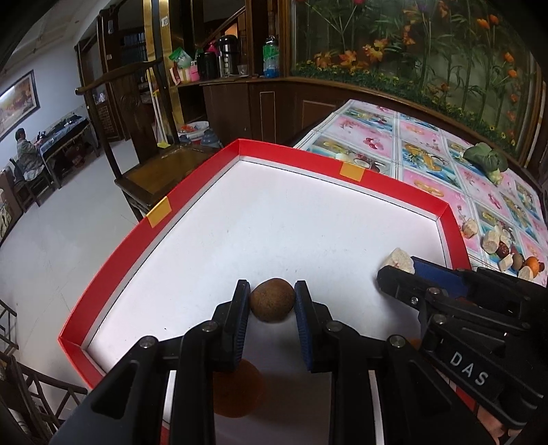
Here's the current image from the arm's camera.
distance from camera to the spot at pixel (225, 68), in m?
1.251
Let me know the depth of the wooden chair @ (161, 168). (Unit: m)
0.795
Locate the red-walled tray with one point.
(192, 202)
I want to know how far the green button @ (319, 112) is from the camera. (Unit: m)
green button not visible
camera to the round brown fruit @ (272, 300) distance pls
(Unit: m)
0.098
